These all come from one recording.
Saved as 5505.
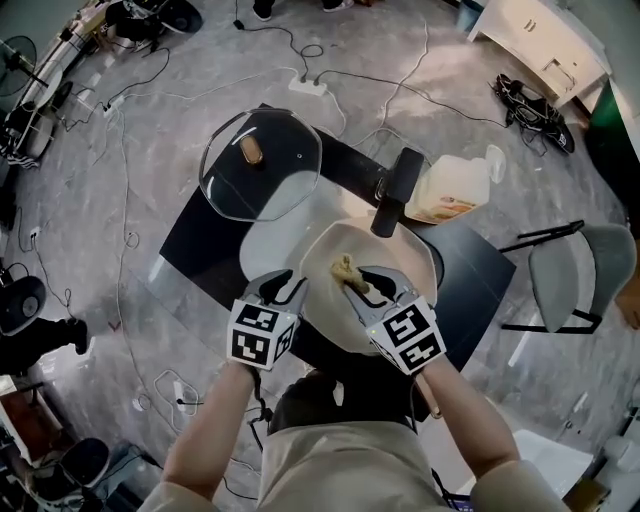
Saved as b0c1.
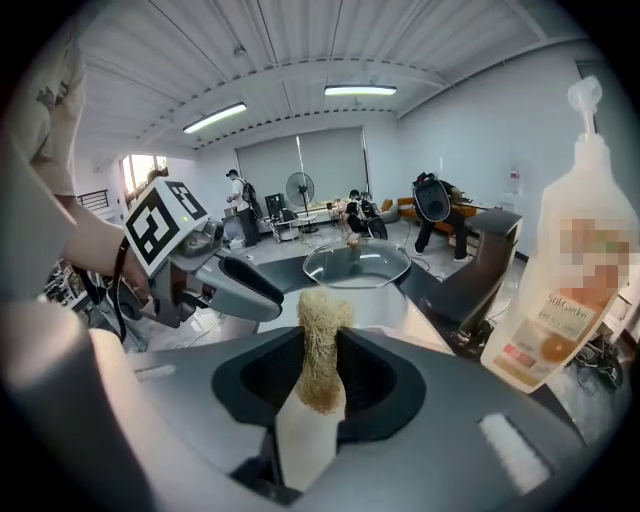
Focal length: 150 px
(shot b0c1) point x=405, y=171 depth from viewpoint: 332 cm
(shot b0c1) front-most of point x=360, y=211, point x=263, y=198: Point x=360, y=211
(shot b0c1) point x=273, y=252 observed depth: 276 cm
